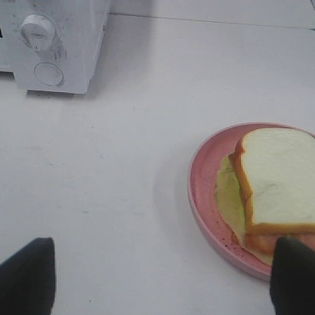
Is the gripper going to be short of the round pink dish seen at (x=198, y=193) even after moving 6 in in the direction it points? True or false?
true
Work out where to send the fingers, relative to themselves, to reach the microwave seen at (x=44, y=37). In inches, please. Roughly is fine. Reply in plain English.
5 in left, 2 in up and 14 in forward, gripper frame.
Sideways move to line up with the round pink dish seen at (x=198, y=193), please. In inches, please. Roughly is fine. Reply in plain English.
From here, 2 in right.
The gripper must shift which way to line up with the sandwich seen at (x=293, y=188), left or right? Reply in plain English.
It's right for the sandwich seen at (x=293, y=188).
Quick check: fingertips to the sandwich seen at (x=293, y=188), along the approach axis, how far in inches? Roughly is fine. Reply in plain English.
Around 10 in to go.
